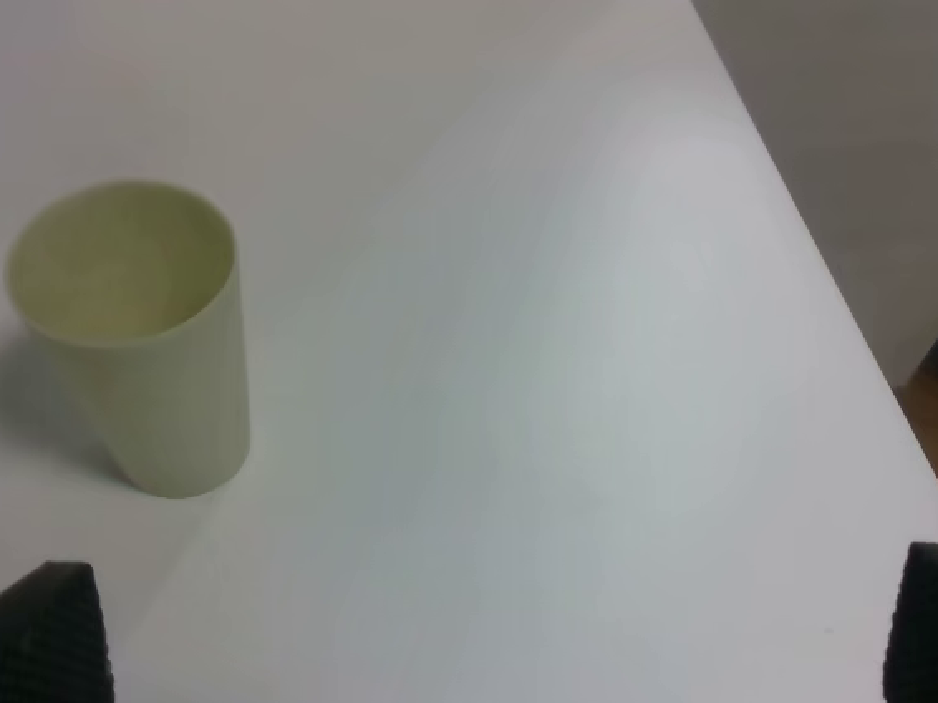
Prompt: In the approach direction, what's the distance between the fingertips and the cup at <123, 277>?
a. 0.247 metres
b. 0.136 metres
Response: a

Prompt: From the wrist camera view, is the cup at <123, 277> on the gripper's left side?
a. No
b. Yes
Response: b

